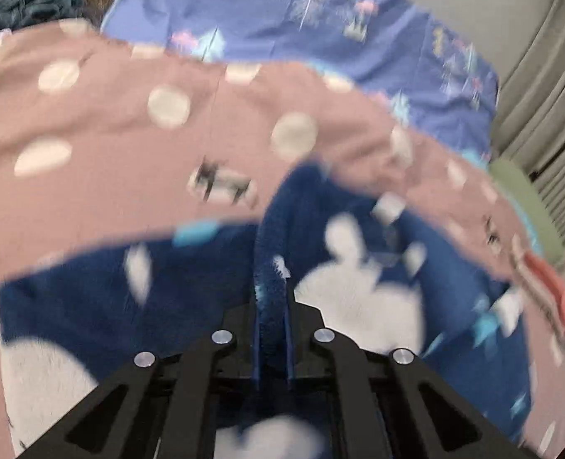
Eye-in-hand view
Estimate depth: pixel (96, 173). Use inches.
about 7.1 inches
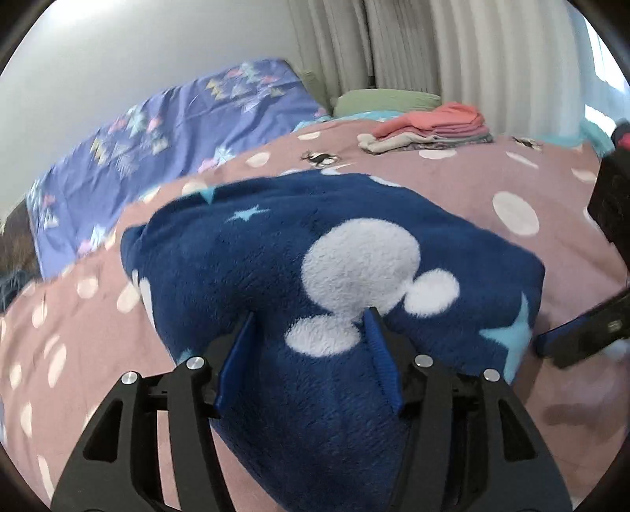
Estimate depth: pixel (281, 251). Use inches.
about 5.0 inches
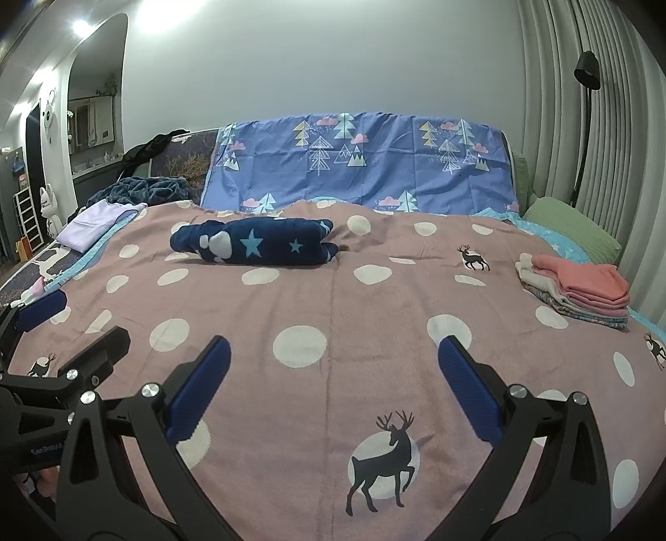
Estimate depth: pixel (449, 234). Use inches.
about 26.9 inches
